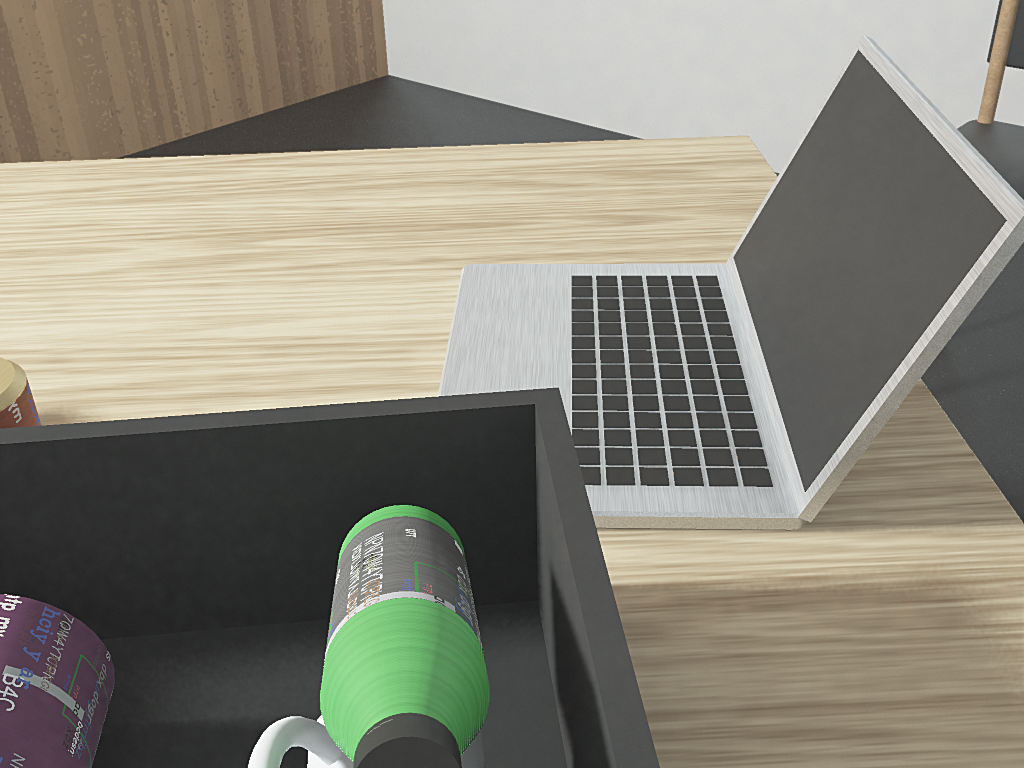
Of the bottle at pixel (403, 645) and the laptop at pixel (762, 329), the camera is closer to the bottle.
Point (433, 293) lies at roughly 83.1 cm from the camera.
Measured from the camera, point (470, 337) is 74.6 cm away.
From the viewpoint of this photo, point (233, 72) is 346.7 cm away.
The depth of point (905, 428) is 66.1 cm.
